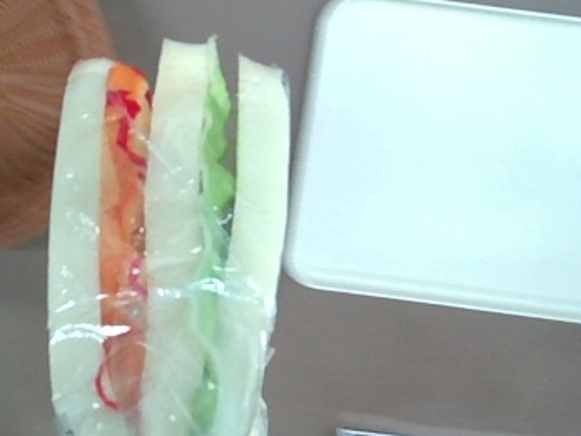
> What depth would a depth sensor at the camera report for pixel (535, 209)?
60.6 cm
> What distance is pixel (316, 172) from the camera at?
58.8 cm
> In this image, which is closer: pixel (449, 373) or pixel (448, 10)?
pixel (448, 10)
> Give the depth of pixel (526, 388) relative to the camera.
66.3 cm
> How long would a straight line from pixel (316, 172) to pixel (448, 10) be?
17.3 cm
